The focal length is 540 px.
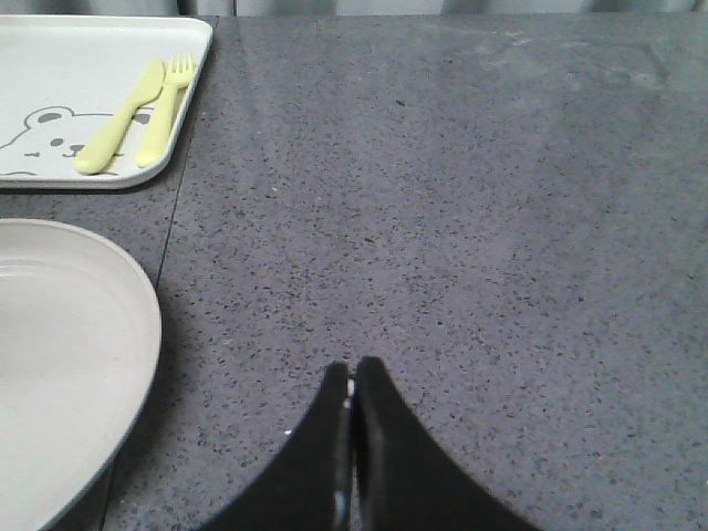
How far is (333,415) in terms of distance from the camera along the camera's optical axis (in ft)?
0.292

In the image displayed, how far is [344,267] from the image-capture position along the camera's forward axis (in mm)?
323

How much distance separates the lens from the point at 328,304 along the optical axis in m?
0.301

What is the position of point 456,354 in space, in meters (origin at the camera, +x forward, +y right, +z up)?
(0.280, 0.054, -0.052)

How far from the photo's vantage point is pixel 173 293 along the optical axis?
1.002 feet

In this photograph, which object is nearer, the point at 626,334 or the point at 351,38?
the point at 626,334

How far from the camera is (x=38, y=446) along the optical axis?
0.781 feet

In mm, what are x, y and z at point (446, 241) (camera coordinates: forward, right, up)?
(341, 60, 7)

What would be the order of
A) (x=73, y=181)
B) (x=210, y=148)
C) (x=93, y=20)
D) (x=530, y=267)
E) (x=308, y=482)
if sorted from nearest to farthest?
1. (x=308, y=482)
2. (x=530, y=267)
3. (x=73, y=181)
4. (x=210, y=148)
5. (x=93, y=20)

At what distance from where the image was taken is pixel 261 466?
235 mm

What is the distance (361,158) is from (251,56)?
0.194m

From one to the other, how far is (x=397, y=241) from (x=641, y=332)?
0.469 ft

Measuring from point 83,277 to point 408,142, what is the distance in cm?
24.8

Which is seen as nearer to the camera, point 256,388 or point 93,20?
point 256,388

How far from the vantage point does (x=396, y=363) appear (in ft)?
0.901

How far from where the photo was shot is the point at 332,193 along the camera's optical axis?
374 millimetres

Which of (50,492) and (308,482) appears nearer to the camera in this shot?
(308,482)

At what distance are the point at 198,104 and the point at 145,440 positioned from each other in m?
0.295

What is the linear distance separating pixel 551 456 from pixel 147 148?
0.318 m

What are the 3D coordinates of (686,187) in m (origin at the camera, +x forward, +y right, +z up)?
(0.390, 0.238, 0.046)

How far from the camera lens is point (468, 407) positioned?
25.8 cm

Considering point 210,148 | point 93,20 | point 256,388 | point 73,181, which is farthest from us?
point 93,20

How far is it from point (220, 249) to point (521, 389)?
18.7 centimetres
